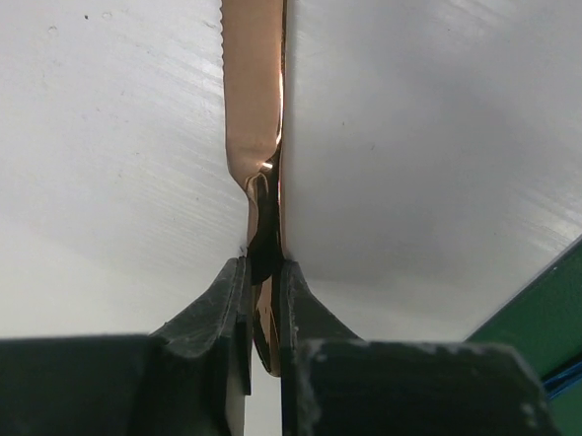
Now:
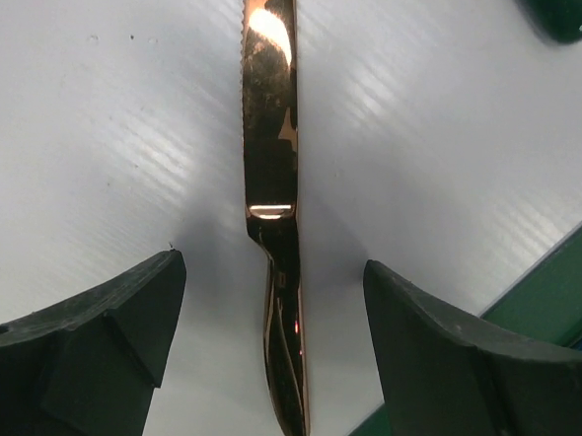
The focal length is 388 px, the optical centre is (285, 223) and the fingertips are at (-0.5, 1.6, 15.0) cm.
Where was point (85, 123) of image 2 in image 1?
[78, 120]
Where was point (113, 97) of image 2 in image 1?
[93, 87]
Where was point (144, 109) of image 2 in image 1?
[124, 93]
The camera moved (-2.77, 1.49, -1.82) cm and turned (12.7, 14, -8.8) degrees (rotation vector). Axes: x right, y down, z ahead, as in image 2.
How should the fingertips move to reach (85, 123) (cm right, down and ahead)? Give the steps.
In image 1: (78, 120)
Lens distortion: small
Corrected for the turn = (78, 120) rotated by (-12.7, -14, 8.8) degrees = (-35, 157)
Shift in x = -35 - 85 = -120 px
Pixels from centre = -35 - 285 = -320 px
Depth = (focal length · move right - pixels from centre · move ahead) / shift = (388 · (-2.77) - (-320) · (-1.82)) / (-120) = (-1074.76 - 582.4) / (-120) = -1657.16 / (-120) = 13.8 cm
Right of the camera = (x - centre x) · depth / focal length = (85 - 285) · 13.8 / 388 = -7.1 cm
Down from the camera = (y - centre y) · depth / focal length = (123 - 223) · 13.8 / 388 = -3.6 cm
Offset = (right, down, depth) - fingertips = (-7.1, -3.6, 13.8) - (-0.5, 1.6, 15.0) = (-6.6, -5.2, -1.2) cm
Between the fingers? no
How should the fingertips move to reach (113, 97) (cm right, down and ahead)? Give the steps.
In image 1: (93, 87)
Lens distortion: small
Corrected for the turn = (93, 87) rotated by (-12.7, -14, 8.8) degrees = (-5, 127)
Shift in x = -5 - 113 = -118 px
Pixels from centre = -5 - 285 = -290 px
Depth = (focal length · move right - pixels from centre · move ahead) / shift = (388 · (-2.77) - (-290) · (-1.82)) / (-118) = (-1074.76 - 527.8) / (-118) = -1602.56 / (-118) = 13.6 cm
Right of the camera = (x - centre x) · depth / focal length = (113 - 285) · 13.6 / 388 = -6.0 cm
Down from the camera = (y - centre y) · depth / focal length = (97 - 223) · 13.6 / 388 = -4.4 cm
Offset = (right, down, depth) - fingertips = (-6.0, -4.4, 13.6) - (-0.5, 1.6, 15.0) = (-5.5, -6.0, -1.4) cm
Between the fingers? no
